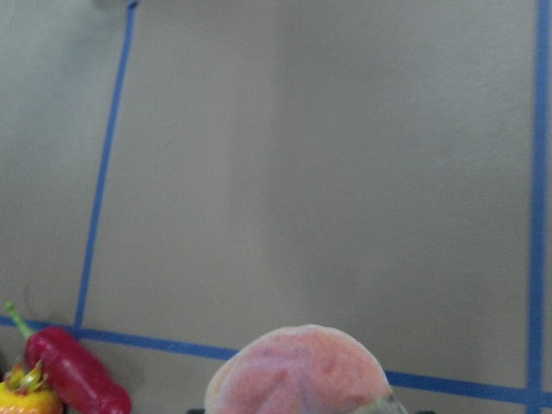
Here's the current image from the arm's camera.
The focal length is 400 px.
The spot at pixel x=301, y=210 and the spot at pixel x=58, y=123: distance, in m?
0.306 m

Okay, the spot at pixel x=369, y=263 versus the spot at pixel x=58, y=123: which one's closer to the camera?
the spot at pixel x=369, y=263

Who's farther from the camera here, the spot at pixel x=27, y=15 or the spot at pixel x=436, y=272?
the spot at pixel x=27, y=15

Range to the spot at pixel x=444, y=255, in m?
0.285 m

Distance between the spot at pixel x=444, y=255 and the spot at pixel x=369, y=263 please
Measure in m.
0.053 m

Depth of the spot at pixel x=301, y=210 from the viewer, in m?
0.327 m

Is the spot at pixel x=151, y=267 less than 0.67 m out from the lens? (Y/N)
Y

